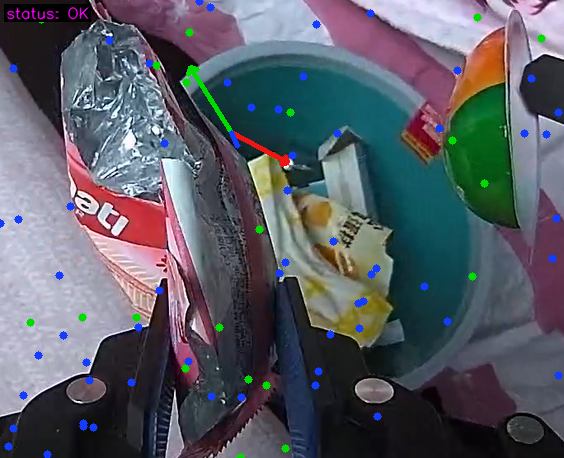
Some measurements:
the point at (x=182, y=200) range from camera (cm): 9.4
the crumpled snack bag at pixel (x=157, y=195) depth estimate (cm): 9.9
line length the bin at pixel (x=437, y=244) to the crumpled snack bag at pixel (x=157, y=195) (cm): 30.4
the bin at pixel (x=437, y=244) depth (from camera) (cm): 36.7
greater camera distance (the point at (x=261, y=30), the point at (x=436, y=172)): point at (x=261, y=30)
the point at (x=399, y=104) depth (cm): 35.3
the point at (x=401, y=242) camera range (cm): 40.9
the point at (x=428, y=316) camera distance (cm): 33.6
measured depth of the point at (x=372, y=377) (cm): 8.7
